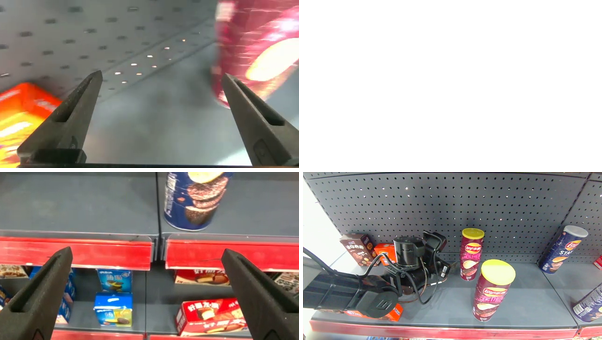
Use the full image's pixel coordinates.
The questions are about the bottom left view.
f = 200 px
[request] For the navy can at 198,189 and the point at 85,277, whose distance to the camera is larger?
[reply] point at 85,277
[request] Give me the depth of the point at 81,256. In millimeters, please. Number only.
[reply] 278
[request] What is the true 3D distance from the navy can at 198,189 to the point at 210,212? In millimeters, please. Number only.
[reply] 45
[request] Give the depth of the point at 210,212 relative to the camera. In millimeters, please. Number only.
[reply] 263
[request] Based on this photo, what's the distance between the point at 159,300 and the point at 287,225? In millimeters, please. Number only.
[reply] 537
